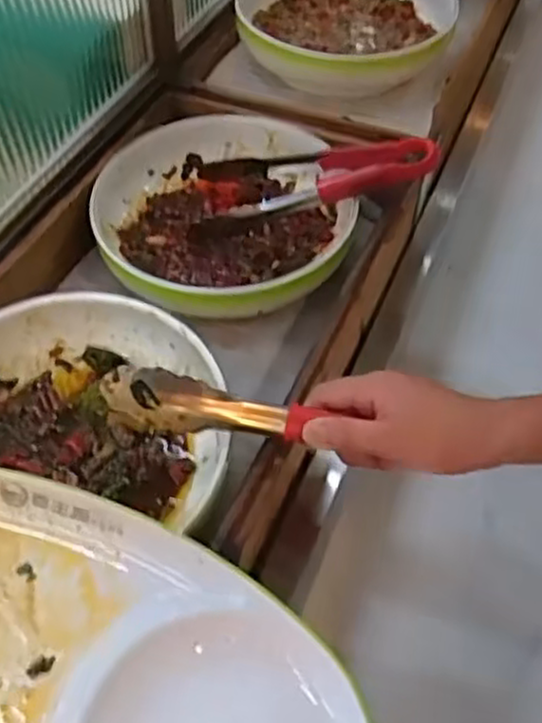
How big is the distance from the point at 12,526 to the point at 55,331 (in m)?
0.196

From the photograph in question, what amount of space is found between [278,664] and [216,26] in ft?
2.370

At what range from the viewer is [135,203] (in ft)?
2.392

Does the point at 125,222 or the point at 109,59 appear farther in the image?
the point at 109,59

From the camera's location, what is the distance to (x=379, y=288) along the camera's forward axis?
679 mm

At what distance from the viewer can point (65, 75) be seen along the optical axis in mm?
826

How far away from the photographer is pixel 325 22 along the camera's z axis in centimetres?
83.7

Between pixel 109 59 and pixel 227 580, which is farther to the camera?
pixel 109 59

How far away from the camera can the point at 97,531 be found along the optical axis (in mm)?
471

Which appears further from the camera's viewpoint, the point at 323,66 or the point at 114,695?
the point at 323,66

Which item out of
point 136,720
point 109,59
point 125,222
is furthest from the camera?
point 109,59

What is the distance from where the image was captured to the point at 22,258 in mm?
650

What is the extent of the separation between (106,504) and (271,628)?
0.394 ft

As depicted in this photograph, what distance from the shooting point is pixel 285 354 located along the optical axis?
0.648m

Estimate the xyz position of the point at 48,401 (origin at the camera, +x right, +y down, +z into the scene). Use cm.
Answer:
(-18.3, 2.9, 60.2)

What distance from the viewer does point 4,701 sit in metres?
0.421

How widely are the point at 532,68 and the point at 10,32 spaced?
100.3 centimetres

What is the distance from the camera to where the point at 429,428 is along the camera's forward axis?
0.487m

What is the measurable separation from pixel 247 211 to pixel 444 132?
268 millimetres

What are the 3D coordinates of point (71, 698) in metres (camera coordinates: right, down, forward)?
(-0.109, 0.177, 0.419)

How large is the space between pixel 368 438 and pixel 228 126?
40.9 cm

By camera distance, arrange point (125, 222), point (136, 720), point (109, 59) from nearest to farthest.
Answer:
point (136, 720) → point (125, 222) → point (109, 59)

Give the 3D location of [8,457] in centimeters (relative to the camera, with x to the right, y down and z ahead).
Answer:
(-20.1, 6.9, 56.3)
